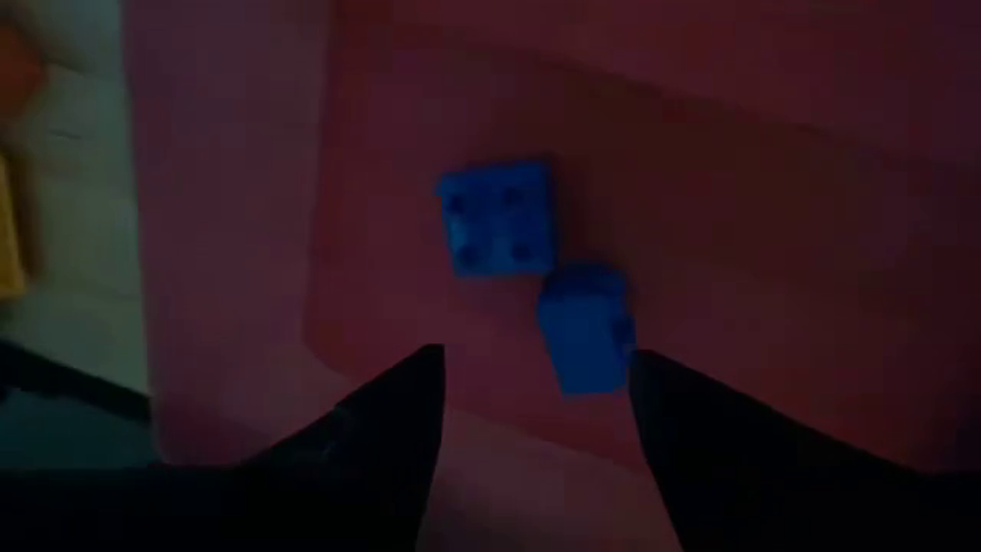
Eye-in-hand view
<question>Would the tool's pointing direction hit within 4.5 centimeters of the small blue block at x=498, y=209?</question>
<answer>yes</answer>
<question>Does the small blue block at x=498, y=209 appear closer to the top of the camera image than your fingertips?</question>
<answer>yes</answer>
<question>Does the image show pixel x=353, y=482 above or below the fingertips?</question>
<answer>below</answer>
